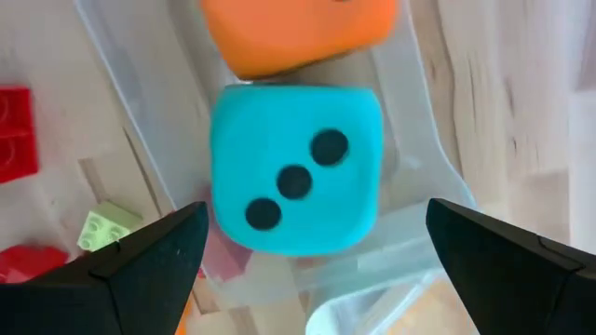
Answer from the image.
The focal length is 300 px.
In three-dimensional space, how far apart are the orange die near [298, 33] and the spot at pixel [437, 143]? 5.6 inches
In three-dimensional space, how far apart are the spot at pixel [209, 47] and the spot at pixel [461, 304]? 10.9 inches
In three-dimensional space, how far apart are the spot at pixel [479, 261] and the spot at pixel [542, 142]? 7.3 inches
